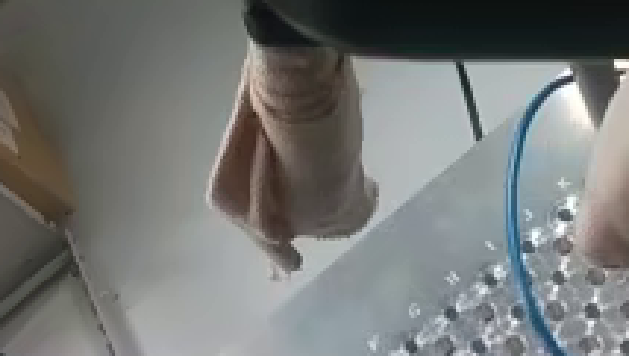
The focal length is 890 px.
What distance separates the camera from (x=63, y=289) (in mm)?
1578

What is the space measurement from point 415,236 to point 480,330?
0.058m

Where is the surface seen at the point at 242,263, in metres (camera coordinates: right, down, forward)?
(-0.109, 0.131, 1.405)

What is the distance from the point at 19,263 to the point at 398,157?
683mm

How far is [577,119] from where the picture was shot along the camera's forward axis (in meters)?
0.374

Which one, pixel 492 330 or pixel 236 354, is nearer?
pixel 492 330

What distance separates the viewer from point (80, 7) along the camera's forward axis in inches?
84.79

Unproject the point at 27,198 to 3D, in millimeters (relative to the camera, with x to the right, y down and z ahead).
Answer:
(-470, 33, 1563)

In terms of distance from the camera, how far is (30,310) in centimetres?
158.6

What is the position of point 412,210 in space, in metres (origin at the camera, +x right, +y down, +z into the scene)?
(0.043, 0.014, 0.389)

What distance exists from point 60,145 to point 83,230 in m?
0.268

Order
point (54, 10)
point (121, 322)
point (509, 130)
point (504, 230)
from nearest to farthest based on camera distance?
point (504, 230) < point (509, 130) < point (121, 322) < point (54, 10)

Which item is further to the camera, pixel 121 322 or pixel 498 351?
pixel 121 322

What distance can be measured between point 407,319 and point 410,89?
1122 millimetres

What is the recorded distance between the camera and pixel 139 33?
1951 millimetres

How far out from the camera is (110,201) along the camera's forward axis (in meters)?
1.641

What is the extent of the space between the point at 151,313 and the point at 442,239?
1.119 meters

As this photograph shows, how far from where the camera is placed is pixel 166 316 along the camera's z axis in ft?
4.649

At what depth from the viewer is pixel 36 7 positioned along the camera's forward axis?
7.399 ft

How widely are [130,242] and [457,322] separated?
125.7cm

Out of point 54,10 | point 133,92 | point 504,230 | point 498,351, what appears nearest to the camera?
point 498,351

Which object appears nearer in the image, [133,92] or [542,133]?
[542,133]

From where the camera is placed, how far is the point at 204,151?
63.22 inches
